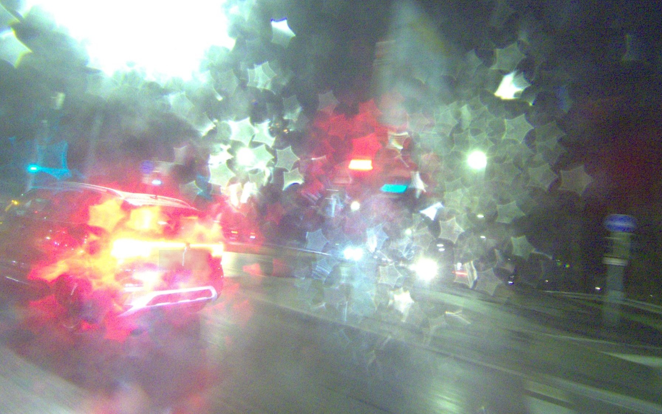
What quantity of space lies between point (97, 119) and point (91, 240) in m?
11.7

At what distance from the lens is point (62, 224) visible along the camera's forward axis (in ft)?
13.9

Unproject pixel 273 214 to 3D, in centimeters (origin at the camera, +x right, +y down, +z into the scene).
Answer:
(-1195, 158, 7567)

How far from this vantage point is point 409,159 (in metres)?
7.70

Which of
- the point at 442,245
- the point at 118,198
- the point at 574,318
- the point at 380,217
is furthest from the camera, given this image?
the point at 574,318

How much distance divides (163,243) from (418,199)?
17.8 ft

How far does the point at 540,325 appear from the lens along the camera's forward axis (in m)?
9.50

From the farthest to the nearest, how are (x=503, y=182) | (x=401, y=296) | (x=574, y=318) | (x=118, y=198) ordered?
(x=503, y=182) > (x=574, y=318) > (x=401, y=296) > (x=118, y=198)

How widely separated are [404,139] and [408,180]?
867mm

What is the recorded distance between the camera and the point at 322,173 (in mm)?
11507

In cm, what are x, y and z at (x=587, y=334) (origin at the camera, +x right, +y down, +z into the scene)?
(666, 318, 930)

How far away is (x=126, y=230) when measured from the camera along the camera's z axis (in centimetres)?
382

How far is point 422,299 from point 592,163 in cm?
1864

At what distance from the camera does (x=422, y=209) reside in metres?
7.84

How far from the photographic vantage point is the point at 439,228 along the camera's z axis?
25.3ft

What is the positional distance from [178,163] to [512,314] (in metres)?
14.6

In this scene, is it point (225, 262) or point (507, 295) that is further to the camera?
point (507, 295)

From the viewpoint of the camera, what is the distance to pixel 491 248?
787 inches

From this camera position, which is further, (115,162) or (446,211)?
(115,162)

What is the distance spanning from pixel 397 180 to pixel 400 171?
19 cm

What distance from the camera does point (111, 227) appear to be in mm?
3801

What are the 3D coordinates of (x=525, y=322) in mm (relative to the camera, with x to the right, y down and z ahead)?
(5192, 2956, 9595)

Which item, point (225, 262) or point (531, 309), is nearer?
point (225, 262)
